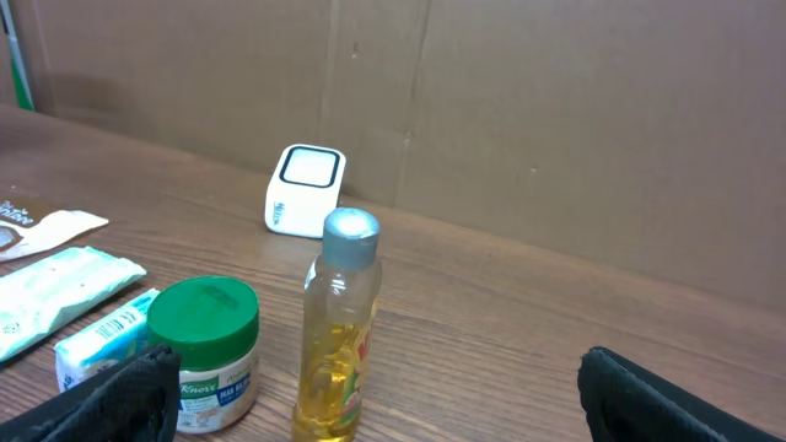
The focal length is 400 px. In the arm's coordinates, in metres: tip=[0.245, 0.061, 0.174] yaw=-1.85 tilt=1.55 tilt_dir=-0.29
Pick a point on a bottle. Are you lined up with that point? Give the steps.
Bottle: at (342, 325)
Where the gripper would land if it went straight down: below the image
Error right in the image ≈ -0.014 m
Error up in the image ≈ 0.106 m
Image right, in the arm's axes = (cos(yaw), sin(yaw)) = (cos(-1.85), sin(-1.85)) = (-0.276, -0.961)
Image up, in the arm's axes = (-sin(yaw), cos(yaw)) = (0.961, -0.276)
Move = error right × image right + error up × image up = -0.014 × (-0.276, -0.961) + 0.106 × (0.961, -0.276) = (0.106, -0.016) m
Goal = tip + move = (0.245, 0.061) + (0.106, -0.016) = (0.351, 0.045) m
Length of the move = √(0.106² + (-0.016)²) = 0.107 m
Lined up (within 0.02 m)? 0.107 ≥ 0.02, so no
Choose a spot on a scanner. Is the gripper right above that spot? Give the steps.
Scanner: at (306, 188)
Where the gripper would land if it went straight down: below the image
Error right in the image ≈ -0.087 m
Error up in the image ≈ 0.406 m
Image right, in the arm's axes = (cos(yaw), sin(yaw)) = (cos(-1.85), sin(-1.85)) = (-0.276, -0.961)
Image up, in the arm's axes = (-sin(yaw), cos(yaw)) = (0.961, -0.276)
Move = error right × image right + error up × image up = -0.087 × (-0.276, -0.961) + 0.406 × (0.961, -0.276) = (0.414, -0.028) m
Goal = tip + move = (0.245, 0.061) + (0.414, -0.028) = (0.659, 0.033) m
Length of the move = √(0.414² + (-0.028)²) = 0.415 m
Lined up (within 0.02 m)? 0.415 ≥ 0.02, so no
